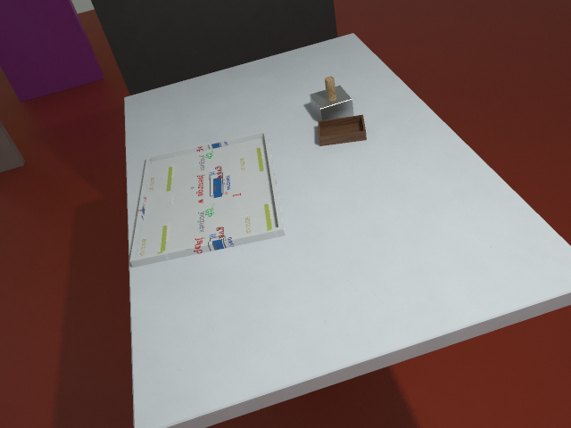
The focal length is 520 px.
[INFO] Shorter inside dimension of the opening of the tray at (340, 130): 5.0 cm
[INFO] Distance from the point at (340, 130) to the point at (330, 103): 5.8 cm
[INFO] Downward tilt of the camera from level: 40°
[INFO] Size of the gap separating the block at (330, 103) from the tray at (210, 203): 10.4 cm
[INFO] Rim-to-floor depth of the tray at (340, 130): 1.4 cm
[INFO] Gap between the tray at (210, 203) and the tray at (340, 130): 8.9 cm
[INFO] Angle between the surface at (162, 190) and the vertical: 90°
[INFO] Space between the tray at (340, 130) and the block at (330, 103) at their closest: 1.3 cm
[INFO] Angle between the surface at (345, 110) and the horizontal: 90°
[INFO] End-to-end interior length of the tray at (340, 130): 7.7 cm
